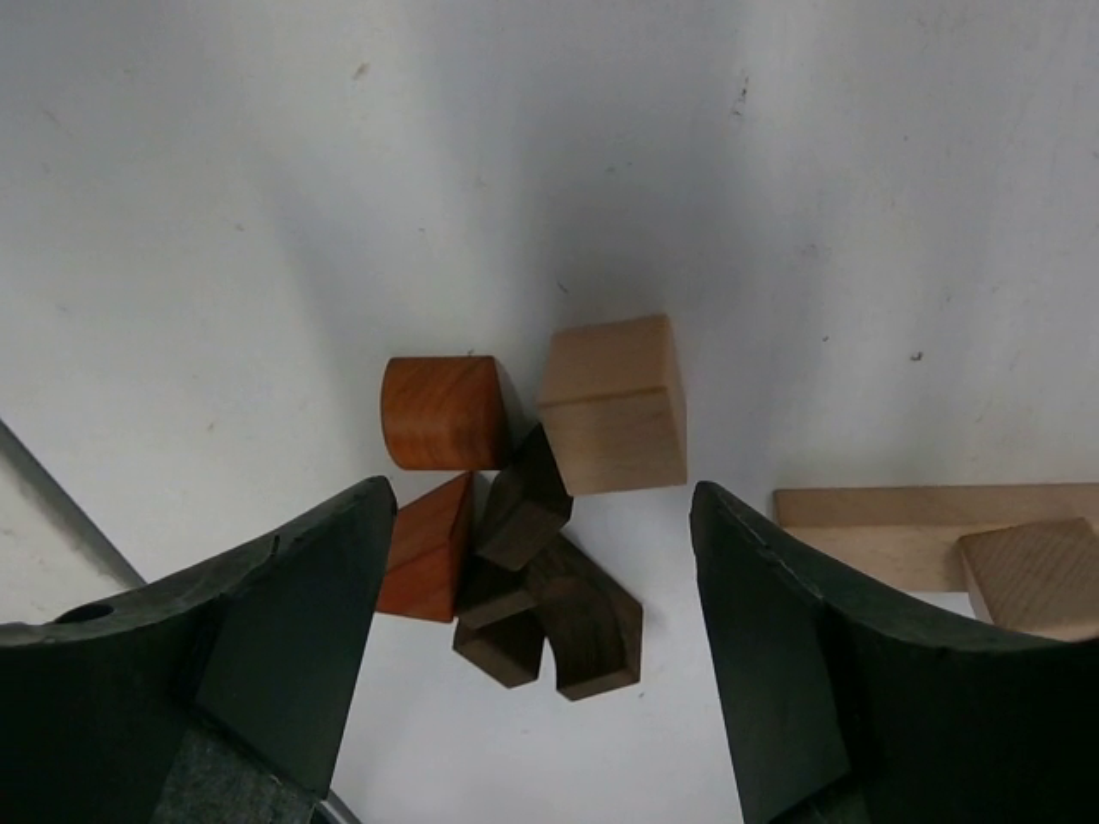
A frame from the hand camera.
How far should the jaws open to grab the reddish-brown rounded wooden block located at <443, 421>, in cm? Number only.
3.2
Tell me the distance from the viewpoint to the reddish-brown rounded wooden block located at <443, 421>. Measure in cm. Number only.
17.5
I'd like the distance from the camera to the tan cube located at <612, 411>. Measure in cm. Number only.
14.7
